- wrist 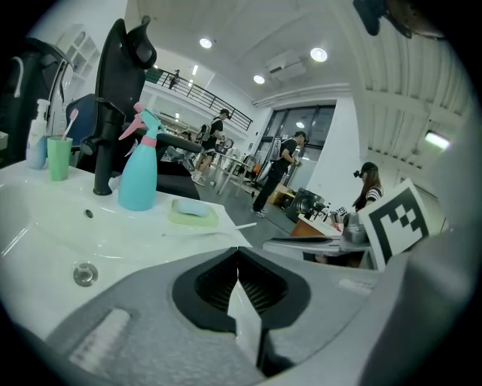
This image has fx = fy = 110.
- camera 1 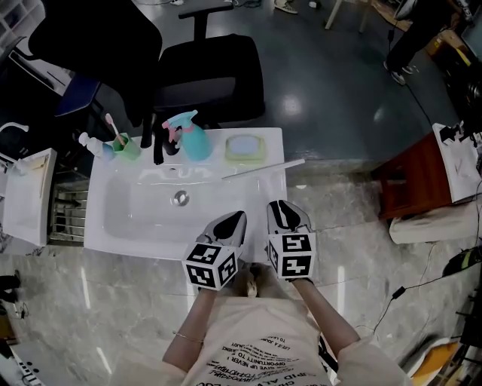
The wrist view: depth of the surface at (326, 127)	3.06 metres
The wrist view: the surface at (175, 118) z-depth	4.10 metres
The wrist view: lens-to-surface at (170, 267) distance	0.06 metres
